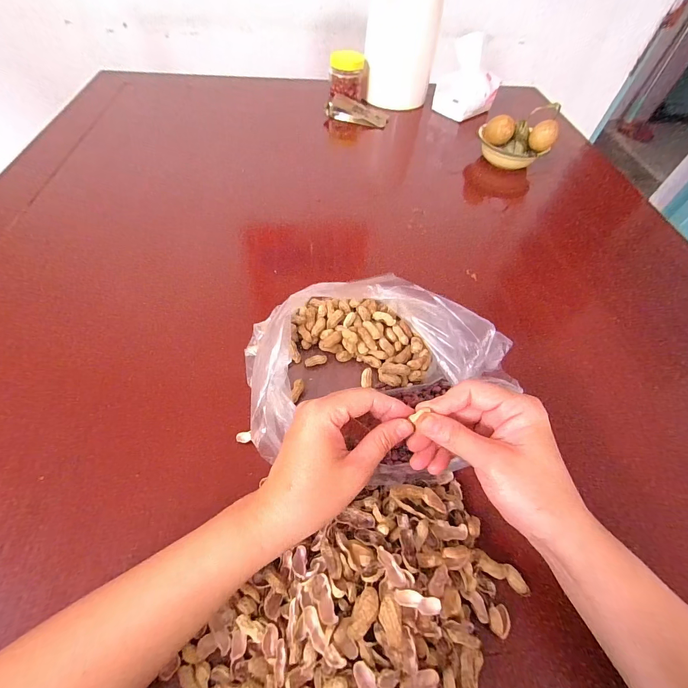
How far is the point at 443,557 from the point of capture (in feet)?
0.784

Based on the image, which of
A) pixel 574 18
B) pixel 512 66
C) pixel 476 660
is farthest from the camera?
pixel 512 66

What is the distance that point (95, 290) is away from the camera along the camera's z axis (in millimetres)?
583

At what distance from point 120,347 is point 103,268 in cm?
14.9

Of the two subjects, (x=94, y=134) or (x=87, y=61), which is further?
(x=87, y=61)

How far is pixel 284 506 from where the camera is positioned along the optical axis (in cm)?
21.1

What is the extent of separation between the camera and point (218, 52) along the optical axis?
1.137 metres

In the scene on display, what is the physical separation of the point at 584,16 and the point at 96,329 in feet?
5.671

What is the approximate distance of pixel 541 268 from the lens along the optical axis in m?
0.832

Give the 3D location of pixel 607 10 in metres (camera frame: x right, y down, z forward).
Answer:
(0.863, -1.091, 1.064)

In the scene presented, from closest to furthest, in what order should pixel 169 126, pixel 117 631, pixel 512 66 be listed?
pixel 117 631 < pixel 169 126 < pixel 512 66

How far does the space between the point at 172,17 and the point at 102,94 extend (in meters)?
0.630

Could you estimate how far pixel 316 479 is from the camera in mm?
216

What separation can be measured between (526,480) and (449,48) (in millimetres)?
881

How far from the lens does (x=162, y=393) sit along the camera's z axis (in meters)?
0.692

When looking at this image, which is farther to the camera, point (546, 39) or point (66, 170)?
point (546, 39)

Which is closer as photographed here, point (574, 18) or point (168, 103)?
point (168, 103)

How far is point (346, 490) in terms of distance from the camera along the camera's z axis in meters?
0.219

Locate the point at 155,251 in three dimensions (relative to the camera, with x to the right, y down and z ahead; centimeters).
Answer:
(-40.0, -19.7, 69.3)

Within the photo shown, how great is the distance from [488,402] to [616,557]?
0.377 feet

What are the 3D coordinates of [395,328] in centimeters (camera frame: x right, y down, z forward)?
(5.8, -1.8, 36.8)

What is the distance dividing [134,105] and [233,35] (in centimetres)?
67.1

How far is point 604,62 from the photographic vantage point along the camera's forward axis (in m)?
1.145
